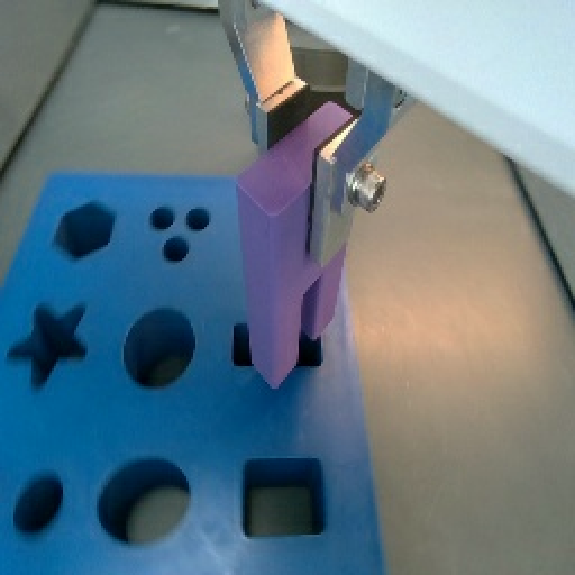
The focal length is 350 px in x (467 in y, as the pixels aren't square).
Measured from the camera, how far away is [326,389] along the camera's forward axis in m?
0.21

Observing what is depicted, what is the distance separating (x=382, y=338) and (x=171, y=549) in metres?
0.19

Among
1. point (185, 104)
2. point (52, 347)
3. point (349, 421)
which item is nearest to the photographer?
point (349, 421)

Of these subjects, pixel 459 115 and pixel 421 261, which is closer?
pixel 459 115

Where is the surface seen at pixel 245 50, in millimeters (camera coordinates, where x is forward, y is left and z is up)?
(119, 12, 61)

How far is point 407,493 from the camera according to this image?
0.24m

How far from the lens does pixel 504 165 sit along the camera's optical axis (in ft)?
1.32

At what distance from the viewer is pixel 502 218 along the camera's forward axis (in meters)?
0.36

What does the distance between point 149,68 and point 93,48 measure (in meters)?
0.09

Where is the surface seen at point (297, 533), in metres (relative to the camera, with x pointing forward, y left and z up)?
(0.222, -0.011, -0.116)

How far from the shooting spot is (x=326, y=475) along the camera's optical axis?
19.0 cm

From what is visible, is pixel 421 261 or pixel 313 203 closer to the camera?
pixel 313 203

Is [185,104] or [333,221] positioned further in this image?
[185,104]

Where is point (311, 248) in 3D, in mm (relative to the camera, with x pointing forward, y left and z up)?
(145, -12, 13)

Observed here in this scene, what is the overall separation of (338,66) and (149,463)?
0.38 m

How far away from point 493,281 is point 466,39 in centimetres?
30.8

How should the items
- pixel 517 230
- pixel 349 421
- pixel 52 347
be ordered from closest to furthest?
1. pixel 349 421
2. pixel 52 347
3. pixel 517 230

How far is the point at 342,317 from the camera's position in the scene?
23.6 cm

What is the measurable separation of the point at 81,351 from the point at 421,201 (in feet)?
1.06

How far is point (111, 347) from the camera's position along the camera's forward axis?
21.5 centimetres

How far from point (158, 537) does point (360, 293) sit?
20.6 cm

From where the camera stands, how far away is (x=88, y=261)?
0.24m

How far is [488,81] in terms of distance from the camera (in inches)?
2.43
